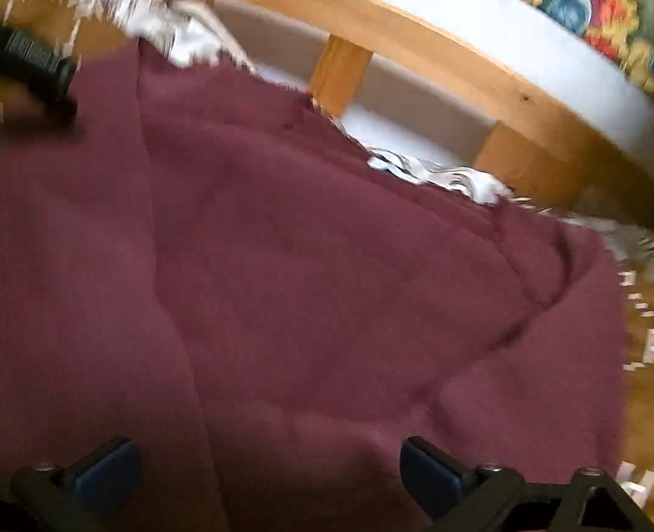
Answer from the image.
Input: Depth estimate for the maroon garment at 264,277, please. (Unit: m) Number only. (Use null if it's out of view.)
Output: 0.25
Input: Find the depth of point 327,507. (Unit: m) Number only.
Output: 0.15
